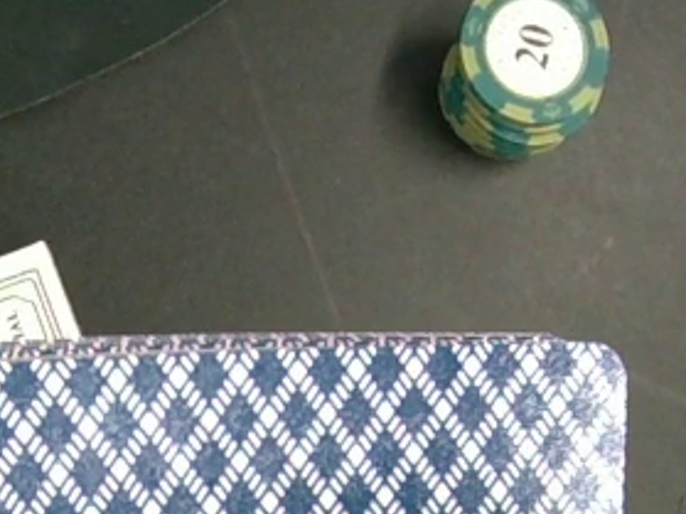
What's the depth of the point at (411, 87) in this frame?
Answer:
It's 0.284 metres away.
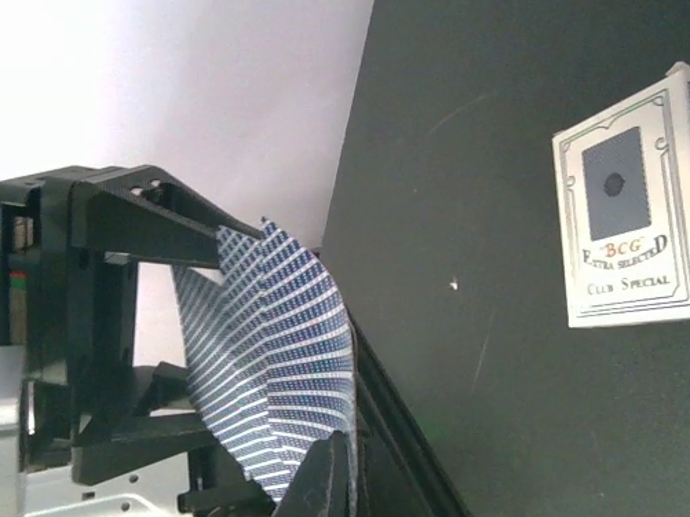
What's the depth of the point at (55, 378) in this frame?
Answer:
It's 0.170 metres away.
